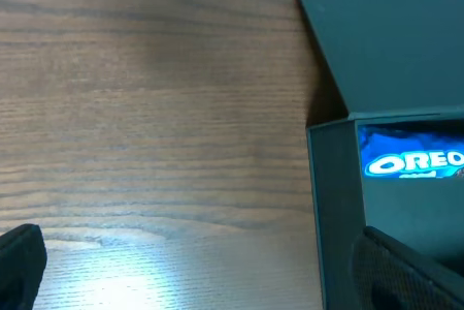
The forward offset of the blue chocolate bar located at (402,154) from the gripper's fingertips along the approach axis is 183 mm.
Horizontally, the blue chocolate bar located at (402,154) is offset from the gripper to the right.
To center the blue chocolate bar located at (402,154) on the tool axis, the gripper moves 184 mm right and 81 mm down.
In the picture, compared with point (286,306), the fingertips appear higher.
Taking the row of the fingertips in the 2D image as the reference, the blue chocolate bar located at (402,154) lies above it.
